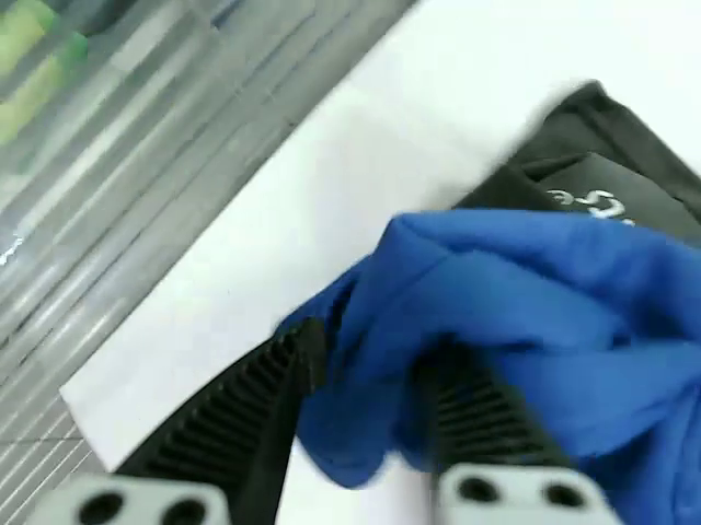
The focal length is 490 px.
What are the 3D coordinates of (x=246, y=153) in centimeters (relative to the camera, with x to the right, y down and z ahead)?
(-7.3, -7.7, 35.1)

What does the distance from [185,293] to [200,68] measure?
0.154 metres

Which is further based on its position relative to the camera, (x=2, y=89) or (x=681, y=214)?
(x=2, y=89)

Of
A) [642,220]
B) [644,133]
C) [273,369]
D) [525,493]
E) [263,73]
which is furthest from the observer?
[263,73]

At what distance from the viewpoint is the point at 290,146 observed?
0.339 m

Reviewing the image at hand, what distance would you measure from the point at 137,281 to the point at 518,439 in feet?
1.052

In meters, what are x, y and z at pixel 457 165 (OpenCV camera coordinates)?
(0.063, -0.057, 0.292)

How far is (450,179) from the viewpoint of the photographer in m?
0.291

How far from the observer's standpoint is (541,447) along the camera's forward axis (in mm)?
84

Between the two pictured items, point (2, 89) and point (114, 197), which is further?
point (114, 197)

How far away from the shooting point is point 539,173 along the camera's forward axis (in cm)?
23.5

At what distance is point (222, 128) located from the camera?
14.42 inches

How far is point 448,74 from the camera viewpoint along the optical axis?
1.023 feet

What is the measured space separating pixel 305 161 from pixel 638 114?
0.195 m

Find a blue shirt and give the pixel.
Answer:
(548, 307)

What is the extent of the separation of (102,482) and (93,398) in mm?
298

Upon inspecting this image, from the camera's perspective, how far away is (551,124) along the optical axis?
0.885 ft

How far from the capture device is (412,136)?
0.308 m
